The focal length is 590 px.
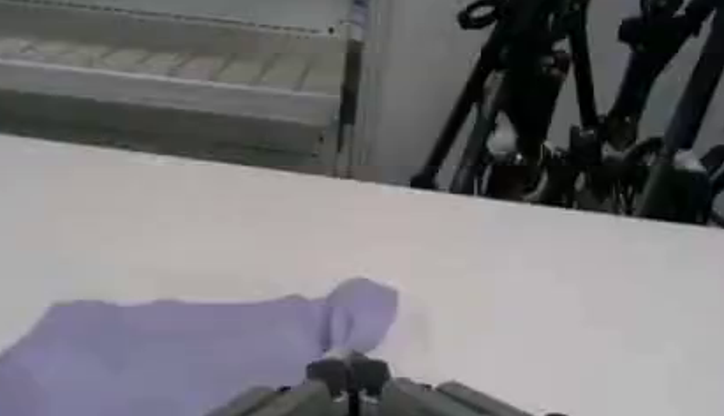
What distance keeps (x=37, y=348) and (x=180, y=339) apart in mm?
52

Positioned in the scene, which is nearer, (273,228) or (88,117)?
(273,228)

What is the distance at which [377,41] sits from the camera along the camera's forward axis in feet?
3.57

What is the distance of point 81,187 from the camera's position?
338 mm

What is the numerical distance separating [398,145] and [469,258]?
0.91 metres

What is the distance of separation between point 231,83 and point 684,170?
0.70 m

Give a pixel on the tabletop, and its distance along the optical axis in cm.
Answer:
[679, 353], 26.1 cm

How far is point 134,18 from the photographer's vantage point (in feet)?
3.47

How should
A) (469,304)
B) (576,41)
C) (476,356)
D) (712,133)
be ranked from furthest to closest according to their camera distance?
(712,133)
(576,41)
(469,304)
(476,356)

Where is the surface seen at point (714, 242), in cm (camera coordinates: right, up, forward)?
(21.4, -2.1, 36.3)

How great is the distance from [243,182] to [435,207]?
121mm

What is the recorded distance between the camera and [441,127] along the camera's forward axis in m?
1.19

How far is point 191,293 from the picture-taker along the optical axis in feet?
0.85

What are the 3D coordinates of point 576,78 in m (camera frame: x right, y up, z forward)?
(0.317, 0.190, 0.894)

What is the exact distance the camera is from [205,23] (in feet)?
3.50

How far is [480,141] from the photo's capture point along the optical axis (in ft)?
2.73

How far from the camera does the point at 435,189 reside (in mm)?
1146

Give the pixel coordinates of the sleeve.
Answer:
(353, 316)

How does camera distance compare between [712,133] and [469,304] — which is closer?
[469,304]
